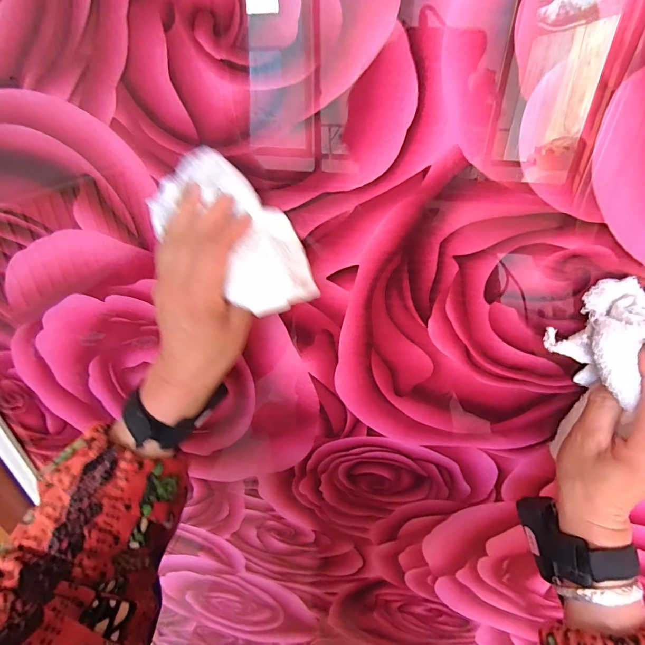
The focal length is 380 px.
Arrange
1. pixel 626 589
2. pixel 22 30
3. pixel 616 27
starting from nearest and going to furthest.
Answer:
pixel 616 27 → pixel 22 30 → pixel 626 589

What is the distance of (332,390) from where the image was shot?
16.15 inches

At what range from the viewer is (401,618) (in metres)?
0.675

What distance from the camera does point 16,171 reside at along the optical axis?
36.5cm

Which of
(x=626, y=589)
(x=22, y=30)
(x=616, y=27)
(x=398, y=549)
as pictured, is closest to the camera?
(x=616, y=27)

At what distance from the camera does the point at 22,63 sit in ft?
0.900

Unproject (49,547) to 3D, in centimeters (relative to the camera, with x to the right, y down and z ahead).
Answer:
(-21.4, 17.6, 30.0)

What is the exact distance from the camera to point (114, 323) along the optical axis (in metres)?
0.423

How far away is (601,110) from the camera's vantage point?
234 mm

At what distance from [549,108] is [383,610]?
77.6 centimetres

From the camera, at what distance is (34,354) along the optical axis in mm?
471

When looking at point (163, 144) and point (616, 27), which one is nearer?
point (616, 27)

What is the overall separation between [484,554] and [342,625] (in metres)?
0.386

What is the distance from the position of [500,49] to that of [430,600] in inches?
28.29

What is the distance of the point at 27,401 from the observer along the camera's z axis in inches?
20.93

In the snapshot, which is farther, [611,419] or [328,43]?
[611,419]

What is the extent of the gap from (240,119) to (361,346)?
0.713 ft

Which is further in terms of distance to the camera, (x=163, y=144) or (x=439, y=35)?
(x=163, y=144)

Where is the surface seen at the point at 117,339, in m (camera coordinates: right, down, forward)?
(-0.233, 0.019, 0.436)

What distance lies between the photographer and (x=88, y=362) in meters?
0.463

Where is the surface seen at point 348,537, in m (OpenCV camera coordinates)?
(0.039, 0.321, 0.570)

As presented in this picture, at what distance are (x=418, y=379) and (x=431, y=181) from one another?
0.617 feet

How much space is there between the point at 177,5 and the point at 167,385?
10.55 inches
